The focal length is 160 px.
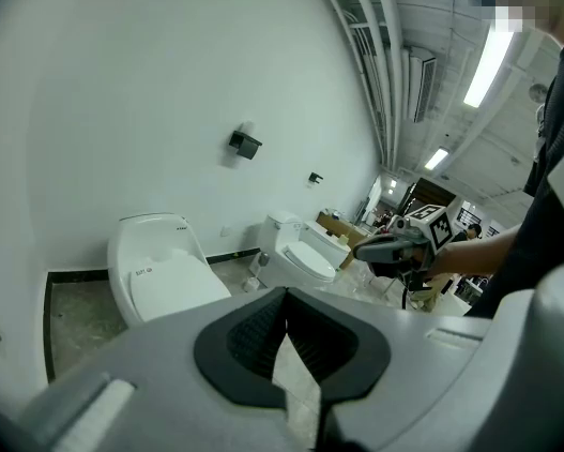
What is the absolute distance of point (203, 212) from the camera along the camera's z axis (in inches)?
42.23

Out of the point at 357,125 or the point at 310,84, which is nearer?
the point at 310,84

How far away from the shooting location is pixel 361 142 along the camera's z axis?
2464 mm

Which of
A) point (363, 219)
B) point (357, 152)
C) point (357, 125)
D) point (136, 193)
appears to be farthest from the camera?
point (363, 219)

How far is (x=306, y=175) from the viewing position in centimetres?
176.8

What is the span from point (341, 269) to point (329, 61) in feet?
8.95

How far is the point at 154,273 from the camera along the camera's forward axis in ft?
1.81

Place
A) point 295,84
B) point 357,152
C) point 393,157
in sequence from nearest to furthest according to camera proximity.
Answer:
1. point 295,84
2. point 357,152
3. point 393,157

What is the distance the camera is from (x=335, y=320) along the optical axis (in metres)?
0.06

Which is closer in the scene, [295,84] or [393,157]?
[295,84]

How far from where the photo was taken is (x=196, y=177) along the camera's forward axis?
893 mm

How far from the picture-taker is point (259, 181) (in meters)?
1.30

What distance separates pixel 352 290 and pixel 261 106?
2.29m

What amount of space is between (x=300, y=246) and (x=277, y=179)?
2.146 ft

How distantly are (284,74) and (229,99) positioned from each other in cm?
48.4

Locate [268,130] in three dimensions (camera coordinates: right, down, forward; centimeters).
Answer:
(-10.6, -70.7, 107.1)

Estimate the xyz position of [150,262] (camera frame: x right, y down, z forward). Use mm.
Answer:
(-564, 170, 585)

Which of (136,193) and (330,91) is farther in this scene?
(330,91)

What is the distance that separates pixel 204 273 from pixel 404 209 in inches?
240.12

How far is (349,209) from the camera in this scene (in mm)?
3998

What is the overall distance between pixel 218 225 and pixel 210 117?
785 millimetres

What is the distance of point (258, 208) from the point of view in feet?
4.86

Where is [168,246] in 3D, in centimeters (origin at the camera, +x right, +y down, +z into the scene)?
(-53.8, 10.9, 68.4)
